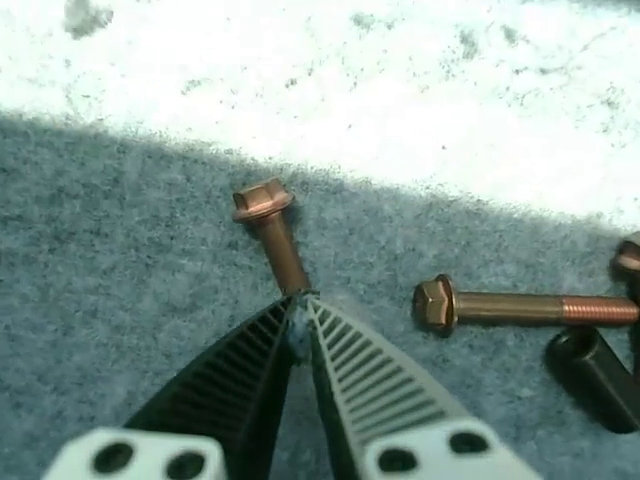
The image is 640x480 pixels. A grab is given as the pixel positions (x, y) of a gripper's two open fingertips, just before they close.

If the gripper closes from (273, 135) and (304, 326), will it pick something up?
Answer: Yes

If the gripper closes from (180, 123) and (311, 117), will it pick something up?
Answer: No

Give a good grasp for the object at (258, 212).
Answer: [[199, 278], [352, 159]]

